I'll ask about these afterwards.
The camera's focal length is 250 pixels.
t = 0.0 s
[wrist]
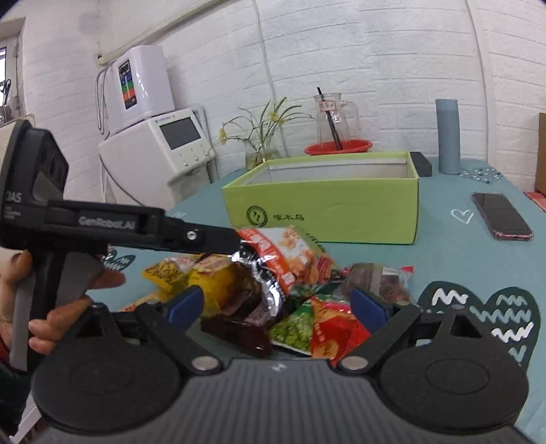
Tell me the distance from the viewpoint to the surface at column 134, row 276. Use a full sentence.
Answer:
The distance from the camera to the surface at column 134, row 276 is 36.7 centimeters.
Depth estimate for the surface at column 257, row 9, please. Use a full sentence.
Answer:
Along the camera's viewing axis, the surface at column 257, row 9 is 60.3 centimeters out.
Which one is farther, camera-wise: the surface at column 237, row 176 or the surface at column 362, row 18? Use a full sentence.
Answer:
For the surface at column 237, row 176 versus the surface at column 362, row 18, the deeper object is the surface at column 237, row 176.
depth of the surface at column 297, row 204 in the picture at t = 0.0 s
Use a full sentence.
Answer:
Relative to the camera, the surface at column 297, row 204 in the picture at t = 0.0 s sits at a depth of 34.3 centimeters.
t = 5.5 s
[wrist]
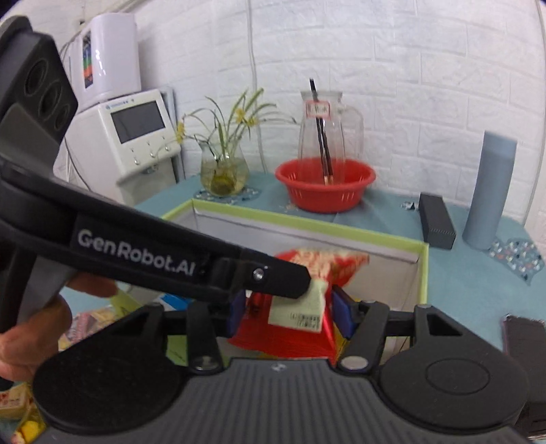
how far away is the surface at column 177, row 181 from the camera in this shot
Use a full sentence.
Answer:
The depth of the surface at column 177, row 181 is 79.8 centimeters.
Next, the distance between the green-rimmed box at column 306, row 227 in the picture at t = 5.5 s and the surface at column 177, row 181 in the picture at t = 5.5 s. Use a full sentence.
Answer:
The straight-line distance between the green-rimmed box at column 306, row 227 in the picture at t = 5.5 s and the surface at column 177, row 181 in the picture at t = 5.5 s is 68.2 centimeters.
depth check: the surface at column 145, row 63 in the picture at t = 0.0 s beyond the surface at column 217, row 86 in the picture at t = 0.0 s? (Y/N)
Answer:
N
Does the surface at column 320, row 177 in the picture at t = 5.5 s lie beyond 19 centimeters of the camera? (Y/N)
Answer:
Y
